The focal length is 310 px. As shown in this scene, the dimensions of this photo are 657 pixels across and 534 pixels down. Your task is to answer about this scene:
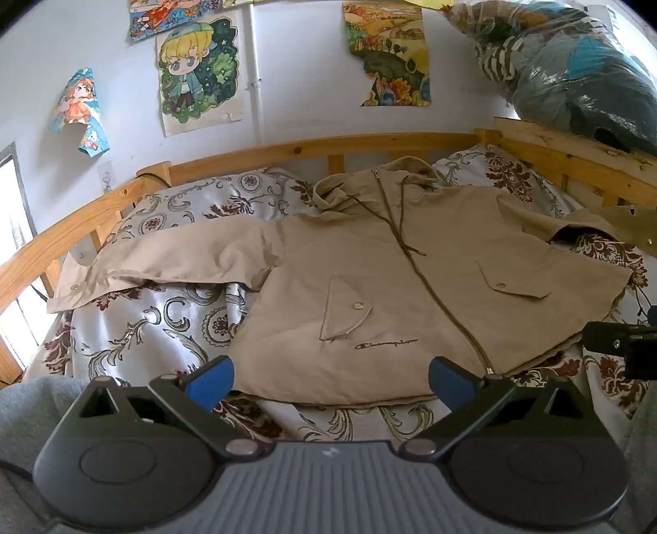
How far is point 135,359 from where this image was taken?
0.304m

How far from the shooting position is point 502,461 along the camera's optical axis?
0.048 m

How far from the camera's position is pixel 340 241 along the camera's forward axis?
621mm

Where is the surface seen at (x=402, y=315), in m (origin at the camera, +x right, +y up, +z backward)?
(0.101, -0.044, -0.423)

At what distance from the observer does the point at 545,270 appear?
1.450 ft

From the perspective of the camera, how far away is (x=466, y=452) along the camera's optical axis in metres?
0.054

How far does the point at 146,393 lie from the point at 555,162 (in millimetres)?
908

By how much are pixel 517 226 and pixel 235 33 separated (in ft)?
3.026

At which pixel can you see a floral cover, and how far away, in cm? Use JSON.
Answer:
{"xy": [156, 329], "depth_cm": 33.1}

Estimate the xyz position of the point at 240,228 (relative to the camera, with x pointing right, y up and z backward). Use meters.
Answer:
(-0.186, 0.115, -0.598)

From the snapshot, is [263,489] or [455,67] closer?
[263,489]

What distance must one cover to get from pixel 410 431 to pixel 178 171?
0.870m

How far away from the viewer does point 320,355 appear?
13.86 inches

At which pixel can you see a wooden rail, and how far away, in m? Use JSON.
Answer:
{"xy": [288, 150], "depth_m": 0.802}

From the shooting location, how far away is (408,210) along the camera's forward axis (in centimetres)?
66.1

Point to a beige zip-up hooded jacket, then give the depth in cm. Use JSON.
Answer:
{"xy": [390, 279], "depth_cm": 50.7}

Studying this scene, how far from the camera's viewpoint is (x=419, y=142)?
834 millimetres

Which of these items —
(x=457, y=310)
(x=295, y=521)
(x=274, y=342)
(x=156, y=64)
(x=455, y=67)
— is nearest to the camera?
(x=295, y=521)

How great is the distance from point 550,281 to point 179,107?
3.385ft

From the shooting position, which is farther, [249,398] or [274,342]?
[274,342]
